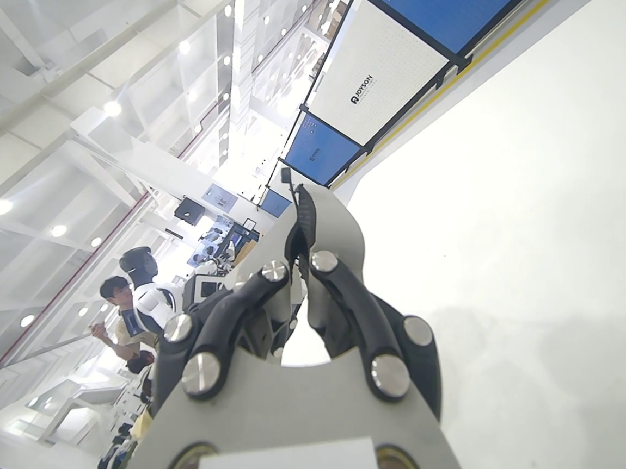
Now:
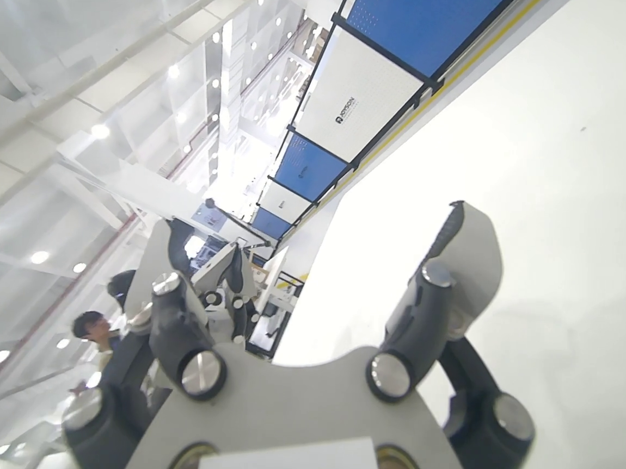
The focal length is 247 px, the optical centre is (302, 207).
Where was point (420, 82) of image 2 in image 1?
[445, 59]
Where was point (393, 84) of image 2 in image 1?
[415, 61]
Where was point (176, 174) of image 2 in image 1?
[186, 154]
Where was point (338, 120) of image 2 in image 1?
[354, 100]
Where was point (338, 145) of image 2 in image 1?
[353, 127]
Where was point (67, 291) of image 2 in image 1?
[85, 263]
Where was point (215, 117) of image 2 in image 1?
[226, 96]
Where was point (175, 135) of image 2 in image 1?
[186, 113]
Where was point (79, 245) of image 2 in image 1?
[95, 221]
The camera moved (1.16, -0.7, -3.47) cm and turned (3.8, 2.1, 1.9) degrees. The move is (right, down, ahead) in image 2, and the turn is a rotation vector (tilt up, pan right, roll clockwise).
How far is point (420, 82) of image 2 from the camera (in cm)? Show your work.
In image 1: (445, 59)
Lens distortion: small
Corrected for the turn = (445, 59) rotated by (-3.8, -2.1, -1.9) degrees = (424, 79)
Parallax in x = 424 - 420 = 4 px, too small to triangulate
Depth by eye ≈ 217.3 cm
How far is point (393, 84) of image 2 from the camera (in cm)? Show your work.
In image 1: (415, 61)
Lens distortion: small
Corrected for the turn = (415, 61) rotated by (-3.8, -2.1, -1.9) degrees = (396, 81)
Parallax in x = 396 - 393 = 3 px, too small to triangulate
Depth by eye ≈ 225.9 cm
